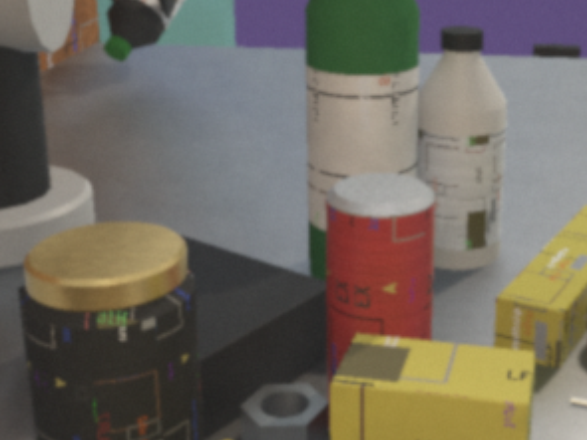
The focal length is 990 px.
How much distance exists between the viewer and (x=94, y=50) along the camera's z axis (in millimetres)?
1414

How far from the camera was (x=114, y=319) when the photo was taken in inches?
17.18

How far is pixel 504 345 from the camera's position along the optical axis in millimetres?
589

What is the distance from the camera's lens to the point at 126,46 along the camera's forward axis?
1204 millimetres

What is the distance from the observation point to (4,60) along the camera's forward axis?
71.3 centimetres

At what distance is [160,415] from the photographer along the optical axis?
0.459m
